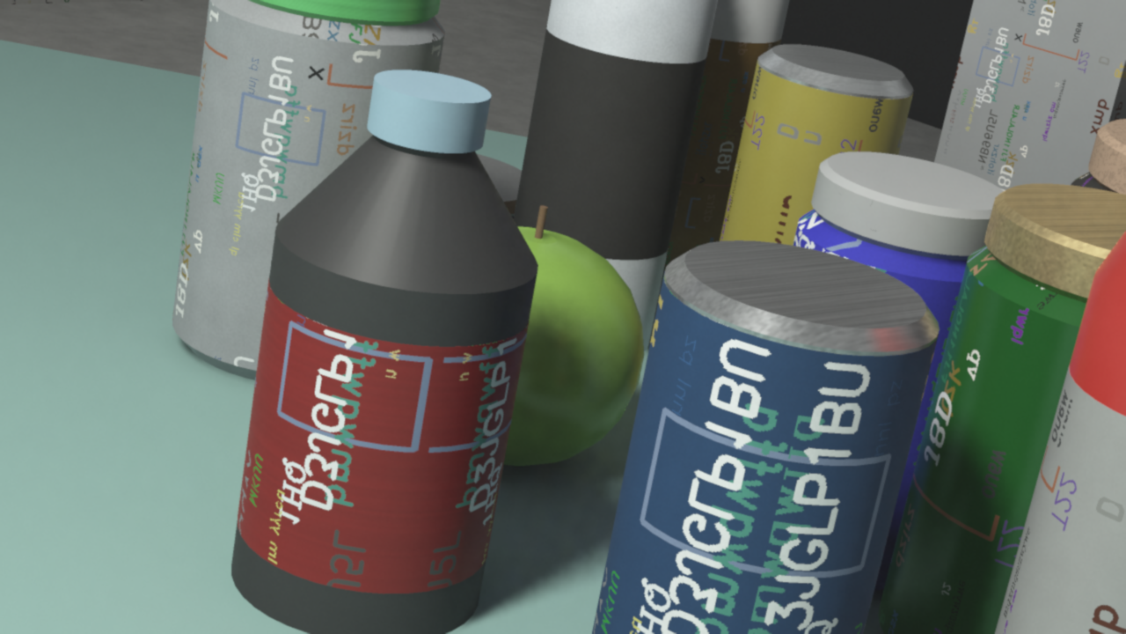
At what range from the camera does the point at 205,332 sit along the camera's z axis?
26.48 inches

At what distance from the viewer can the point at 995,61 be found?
672 mm

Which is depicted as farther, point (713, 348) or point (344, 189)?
point (344, 189)

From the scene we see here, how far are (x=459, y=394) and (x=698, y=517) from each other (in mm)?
76

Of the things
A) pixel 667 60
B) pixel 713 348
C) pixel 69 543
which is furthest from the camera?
pixel 667 60

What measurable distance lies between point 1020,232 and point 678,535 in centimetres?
12.7

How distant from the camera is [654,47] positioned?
2.336ft

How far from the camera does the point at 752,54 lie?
784 millimetres

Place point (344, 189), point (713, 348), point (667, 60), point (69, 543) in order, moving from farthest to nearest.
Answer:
point (667, 60) > point (69, 543) > point (344, 189) > point (713, 348)

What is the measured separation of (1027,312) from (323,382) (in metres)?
0.180

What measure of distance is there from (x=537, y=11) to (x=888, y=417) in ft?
13.980

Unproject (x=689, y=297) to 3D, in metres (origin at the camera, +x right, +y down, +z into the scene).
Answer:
(0.029, -0.005, 0.458)

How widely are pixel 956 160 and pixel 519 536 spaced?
0.209m

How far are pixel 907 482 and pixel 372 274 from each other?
18.6cm

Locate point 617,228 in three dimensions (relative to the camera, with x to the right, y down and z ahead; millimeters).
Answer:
(20, -32, 734)

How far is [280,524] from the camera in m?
0.520

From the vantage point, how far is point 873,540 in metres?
0.474

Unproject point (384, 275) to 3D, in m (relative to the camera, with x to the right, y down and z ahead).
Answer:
(-0.044, -0.010, 0.492)

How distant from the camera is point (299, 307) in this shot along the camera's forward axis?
0.503 meters

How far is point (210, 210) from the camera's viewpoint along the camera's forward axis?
0.661m

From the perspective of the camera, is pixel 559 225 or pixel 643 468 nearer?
pixel 643 468

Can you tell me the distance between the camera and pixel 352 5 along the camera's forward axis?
24.89 inches
